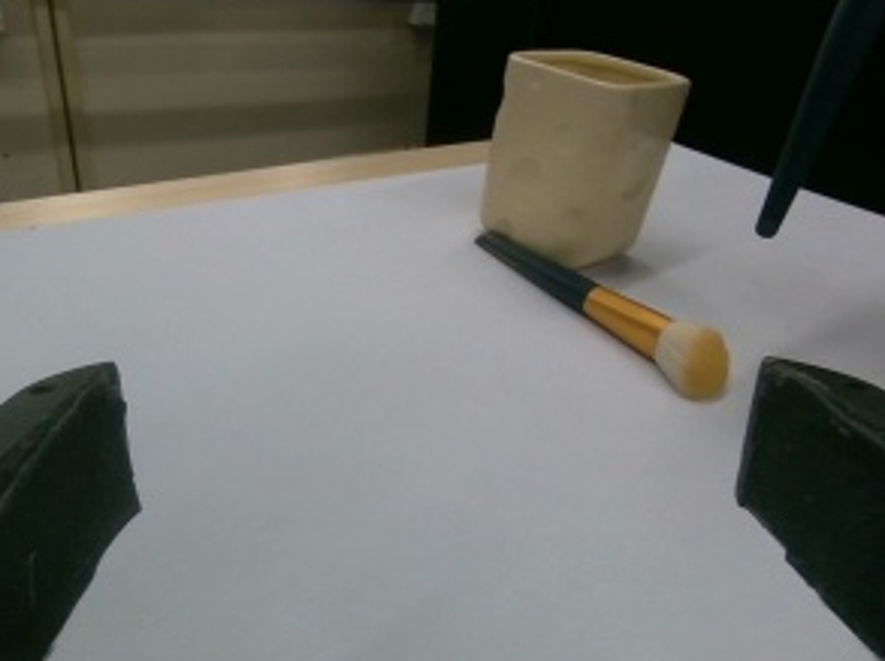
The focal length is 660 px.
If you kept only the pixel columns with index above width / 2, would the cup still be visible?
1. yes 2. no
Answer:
1.
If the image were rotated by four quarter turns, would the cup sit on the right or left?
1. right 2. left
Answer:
1.
